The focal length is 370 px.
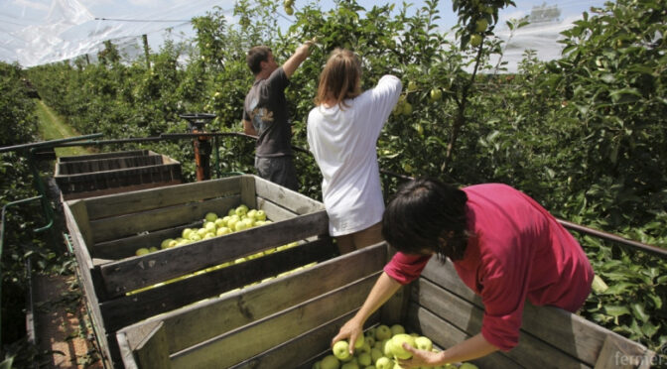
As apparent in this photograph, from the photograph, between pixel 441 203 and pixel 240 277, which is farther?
pixel 240 277

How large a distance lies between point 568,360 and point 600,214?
3.63 ft

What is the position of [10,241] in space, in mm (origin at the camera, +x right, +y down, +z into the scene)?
(-2793, 493, 3180)

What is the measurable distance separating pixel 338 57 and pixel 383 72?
0.79m

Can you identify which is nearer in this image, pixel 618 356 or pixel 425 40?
pixel 618 356

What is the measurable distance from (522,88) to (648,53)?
63.9 inches

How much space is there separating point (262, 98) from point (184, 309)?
1.86 m

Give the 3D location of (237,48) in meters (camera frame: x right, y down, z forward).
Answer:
(-1.49, -2.12, 5.71)

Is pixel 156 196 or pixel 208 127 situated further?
pixel 208 127

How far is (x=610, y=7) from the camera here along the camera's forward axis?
2.10m

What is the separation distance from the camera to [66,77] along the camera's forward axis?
20.2 meters

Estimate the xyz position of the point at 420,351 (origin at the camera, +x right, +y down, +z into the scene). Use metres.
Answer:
(0.34, 0.66, 1.45)

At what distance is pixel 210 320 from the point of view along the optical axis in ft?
4.83

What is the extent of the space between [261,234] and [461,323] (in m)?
1.14

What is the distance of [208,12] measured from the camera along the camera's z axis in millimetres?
6578

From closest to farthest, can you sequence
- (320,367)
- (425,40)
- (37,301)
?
1. (320,367)
2. (425,40)
3. (37,301)

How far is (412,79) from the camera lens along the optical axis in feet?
8.32

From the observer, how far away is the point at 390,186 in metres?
3.18

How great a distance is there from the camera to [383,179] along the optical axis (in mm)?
3102

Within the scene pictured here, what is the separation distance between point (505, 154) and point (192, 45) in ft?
26.4

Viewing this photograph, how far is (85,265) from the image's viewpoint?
1728mm

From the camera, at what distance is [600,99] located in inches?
80.5

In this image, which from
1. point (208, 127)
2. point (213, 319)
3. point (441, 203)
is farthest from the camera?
point (208, 127)
